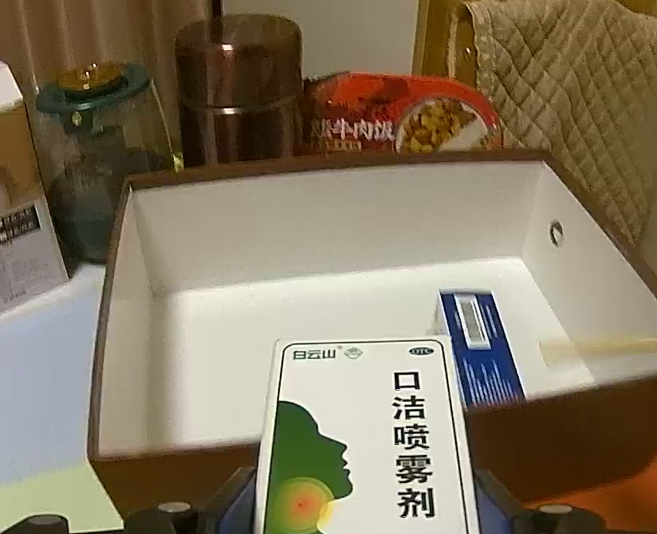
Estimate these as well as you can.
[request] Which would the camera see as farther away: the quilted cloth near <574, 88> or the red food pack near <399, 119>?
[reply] The quilted cloth
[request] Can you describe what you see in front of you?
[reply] I'm holding a white carton with Chinese writing and a green head silhouette in front of an open box with a white interior and brown edges. Inside the box are a blue carton and a pale stick-like item. Behind it are a glass container with a green lid, a shiny brown canister, a red food package and a quilted cloth.
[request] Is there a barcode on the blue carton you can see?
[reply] Yes, there's a barcode on a white patch of the blue carton.
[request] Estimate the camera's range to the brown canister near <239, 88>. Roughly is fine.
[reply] 0.46 m
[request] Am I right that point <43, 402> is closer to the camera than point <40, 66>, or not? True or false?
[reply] True
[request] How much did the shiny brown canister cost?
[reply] I can't tell its price from what I see.
